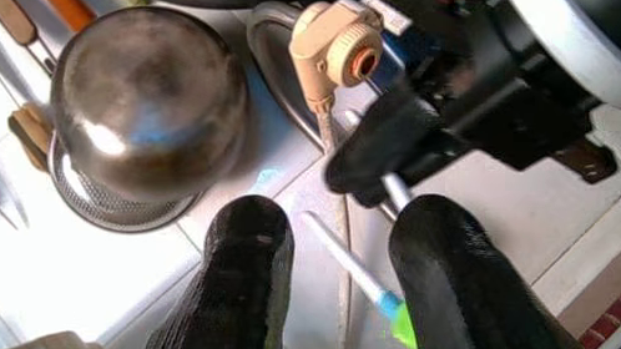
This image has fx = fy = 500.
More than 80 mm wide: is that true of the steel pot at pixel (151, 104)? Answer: Yes.
